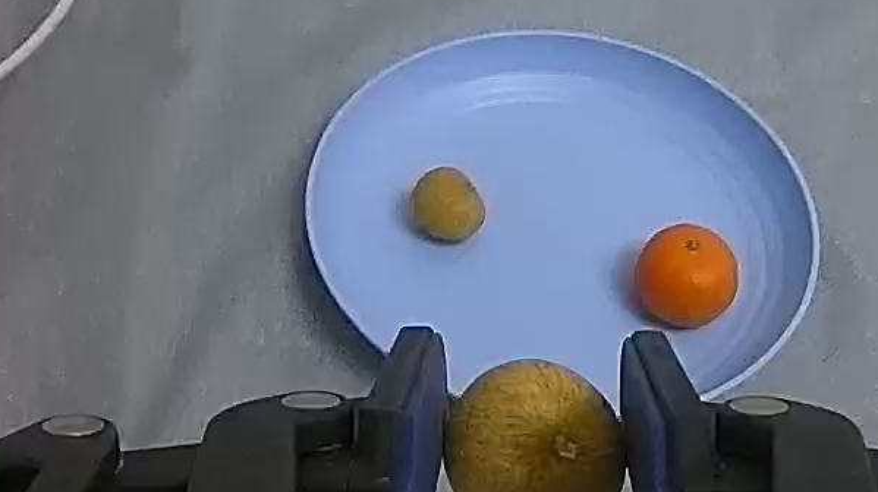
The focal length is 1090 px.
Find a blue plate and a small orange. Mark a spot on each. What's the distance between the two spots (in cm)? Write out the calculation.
Blue plate: at (557, 125), depth ≈ 46.4 cm
Small orange: at (686, 274), depth ≈ 38.6 cm
Gap in the image plane ≈ 6.8 cm
Depth gap = 46.4 − 38.6 = 7.8 cm
Straight-line distance = √(gap in the image plane² + depth gap²) = √(6.8² + 7.8²) = 10.3 cm
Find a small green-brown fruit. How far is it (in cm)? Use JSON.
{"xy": [447, 205], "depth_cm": 40.6}
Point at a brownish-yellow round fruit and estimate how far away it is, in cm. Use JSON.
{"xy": [535, 450], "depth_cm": 12.5}
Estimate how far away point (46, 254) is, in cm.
33.5
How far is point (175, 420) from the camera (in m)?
0.347
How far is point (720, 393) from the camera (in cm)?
36.4
